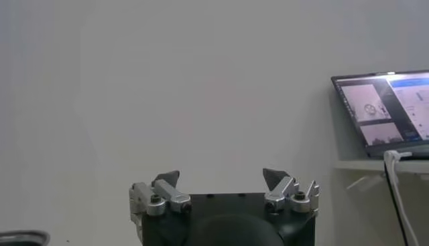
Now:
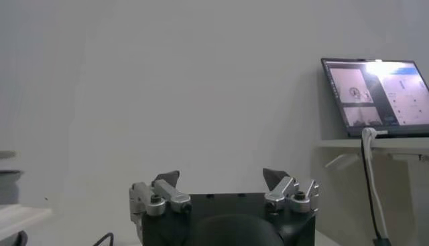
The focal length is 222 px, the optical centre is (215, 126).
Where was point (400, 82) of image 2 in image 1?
[417, 94]
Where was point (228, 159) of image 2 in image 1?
[246, 187]
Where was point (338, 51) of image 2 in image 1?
[347, 67]
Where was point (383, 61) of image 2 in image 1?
[396, 73]
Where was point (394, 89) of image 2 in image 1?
[411, 102]
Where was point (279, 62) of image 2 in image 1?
[288, 84]
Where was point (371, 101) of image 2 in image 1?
[389, 116]
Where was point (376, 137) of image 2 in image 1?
[400, 160]
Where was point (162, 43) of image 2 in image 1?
[172, 77]
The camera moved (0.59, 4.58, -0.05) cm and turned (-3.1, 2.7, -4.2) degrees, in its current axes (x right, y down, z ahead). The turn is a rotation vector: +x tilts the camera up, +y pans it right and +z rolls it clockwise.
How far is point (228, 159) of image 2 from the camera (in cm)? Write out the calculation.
Same point in image 1: (246, 187)
Lens distortion: small
With the camera's turn undone = (246, 187) rotated by (3.1, -2.7, 4.2) degrees = (231, 176)
Shift in y = 176 − 159 = 17 px
Pixels from centre = 176 − 126 = 50 px
Depth = (focal length × move down − pixels from centre × move ahead) ÷ shift = (222 × 4.58 − 50 × (-0.05)) ÷ 17 = (1016.76 − (-2.5)) ÷ 17 = 1019.26 ÷ 17 = 60.0 cm
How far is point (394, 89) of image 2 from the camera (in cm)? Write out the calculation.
Same point in image 1: (411, 102)
Lens distortion: small
With the camera's turn undone = (411, 102) rotated by (3.1, -2.7, 4.2) degrees = (396, 105)
Shift in y = 105 − 89 = 16 px
Pixels from centre = 105 − 126 = -21 px
Depth = (focal length × move down − pixels from centre × move ahead) ÷ shift = (222 × 4.58 − (-21) × (-0.05)) ÷ 16 = (1016.76 − 1.05) ÷ 16 = 1015.71 ÷ 16 = 63.5 cm
